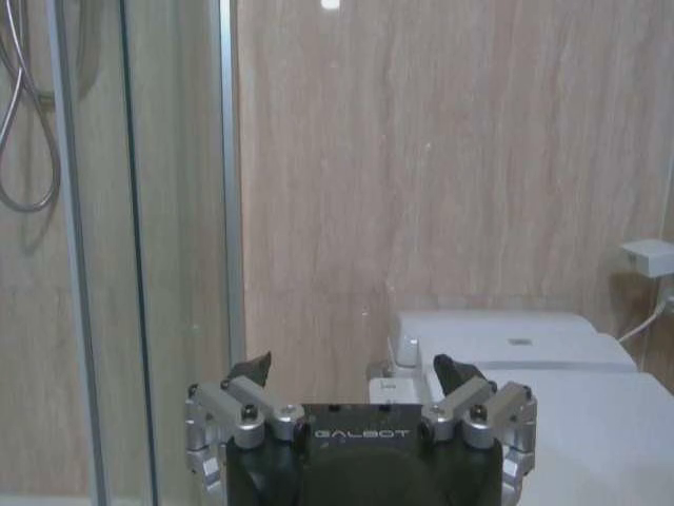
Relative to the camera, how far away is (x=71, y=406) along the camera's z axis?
2.885 ft

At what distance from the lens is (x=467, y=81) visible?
2.644ft

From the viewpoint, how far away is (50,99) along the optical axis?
2.611ft

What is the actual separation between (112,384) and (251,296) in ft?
1.25

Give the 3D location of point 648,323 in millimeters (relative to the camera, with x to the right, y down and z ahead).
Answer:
(728, 110, 813)

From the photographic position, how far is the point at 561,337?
2.146 feet

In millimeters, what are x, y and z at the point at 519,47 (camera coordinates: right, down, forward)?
(414, -376, 797)

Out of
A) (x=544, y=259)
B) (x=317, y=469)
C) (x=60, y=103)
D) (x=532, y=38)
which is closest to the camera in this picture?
(x=317, y=469)

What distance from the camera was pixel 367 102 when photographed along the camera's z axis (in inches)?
32.07

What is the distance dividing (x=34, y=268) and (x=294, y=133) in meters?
0.70

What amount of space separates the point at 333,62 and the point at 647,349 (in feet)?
3.21

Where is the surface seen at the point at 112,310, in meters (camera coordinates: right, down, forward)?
(-0.581, 0.092, 0.849)

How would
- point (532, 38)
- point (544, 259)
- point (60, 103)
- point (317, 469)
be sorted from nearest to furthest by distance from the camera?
point (317, 469), point (60, 103), point (532, 38), point (544, 259)

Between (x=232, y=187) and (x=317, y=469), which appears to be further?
(x=232, y=187)

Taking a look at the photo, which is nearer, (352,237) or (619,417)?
(619,417)

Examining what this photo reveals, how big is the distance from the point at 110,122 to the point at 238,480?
0.92m

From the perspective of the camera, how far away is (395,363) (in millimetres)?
730

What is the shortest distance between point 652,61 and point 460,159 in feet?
1.57

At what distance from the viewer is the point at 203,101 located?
2.500 feet

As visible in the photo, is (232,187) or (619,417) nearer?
(619,417)

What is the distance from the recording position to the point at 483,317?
0.76 metres

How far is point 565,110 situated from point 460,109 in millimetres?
254

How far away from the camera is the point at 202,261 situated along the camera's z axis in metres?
0.79
